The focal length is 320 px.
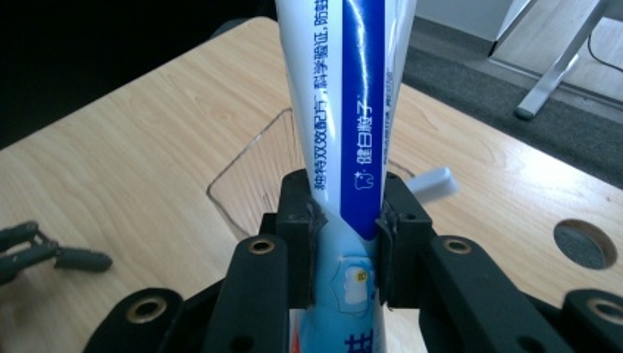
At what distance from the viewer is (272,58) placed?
482mm

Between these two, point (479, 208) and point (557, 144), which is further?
point (557, 144)

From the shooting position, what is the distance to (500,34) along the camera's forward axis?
137.9 centimetres

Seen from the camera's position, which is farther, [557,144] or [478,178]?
[557,144]

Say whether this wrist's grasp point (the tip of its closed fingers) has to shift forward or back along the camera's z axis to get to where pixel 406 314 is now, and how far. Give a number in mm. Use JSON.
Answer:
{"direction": "forward", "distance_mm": 148}

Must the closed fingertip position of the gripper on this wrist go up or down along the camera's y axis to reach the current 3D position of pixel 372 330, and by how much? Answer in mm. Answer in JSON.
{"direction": "down", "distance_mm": 34}

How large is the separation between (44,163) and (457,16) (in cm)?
160.5

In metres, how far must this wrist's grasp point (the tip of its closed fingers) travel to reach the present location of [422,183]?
0.088

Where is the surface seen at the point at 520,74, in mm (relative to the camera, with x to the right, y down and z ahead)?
(904, -438, 1365)

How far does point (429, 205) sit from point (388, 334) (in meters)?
0.131

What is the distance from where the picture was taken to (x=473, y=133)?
0.375m

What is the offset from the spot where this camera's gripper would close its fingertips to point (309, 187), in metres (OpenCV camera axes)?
(-0.009, -0.003, -0.022)

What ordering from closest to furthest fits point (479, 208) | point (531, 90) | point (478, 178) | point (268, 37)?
1. point (479, 208)
2. point (478, 178)
3. point (268, 37)
4. point (531, 90)

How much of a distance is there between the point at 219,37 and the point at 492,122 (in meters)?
1.091

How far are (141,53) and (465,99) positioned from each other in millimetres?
1167

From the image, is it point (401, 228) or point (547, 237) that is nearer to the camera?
point (401, 228)

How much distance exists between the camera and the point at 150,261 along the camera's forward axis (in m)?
0.298

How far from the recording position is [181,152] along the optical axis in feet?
1.239

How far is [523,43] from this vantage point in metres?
1.487

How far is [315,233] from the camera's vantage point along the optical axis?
79 millimetres

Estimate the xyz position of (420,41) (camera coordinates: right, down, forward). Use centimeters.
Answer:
(53.1, -64.7, 153.3)

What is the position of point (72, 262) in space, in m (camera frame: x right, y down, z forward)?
(-0.203, 0.074, 0.270)

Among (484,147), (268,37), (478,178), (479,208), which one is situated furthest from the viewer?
(268,37)

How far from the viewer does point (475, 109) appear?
1.259 m

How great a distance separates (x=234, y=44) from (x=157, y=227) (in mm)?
323

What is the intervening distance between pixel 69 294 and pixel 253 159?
0.706 ft

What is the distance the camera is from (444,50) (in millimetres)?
1484
